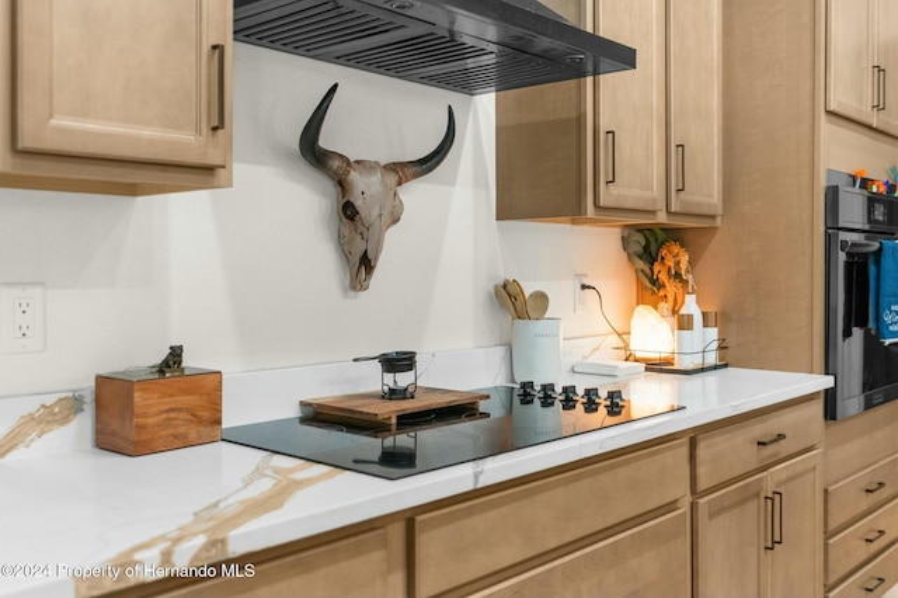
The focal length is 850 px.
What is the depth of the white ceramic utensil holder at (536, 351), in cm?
242.4
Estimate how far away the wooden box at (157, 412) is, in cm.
156.2
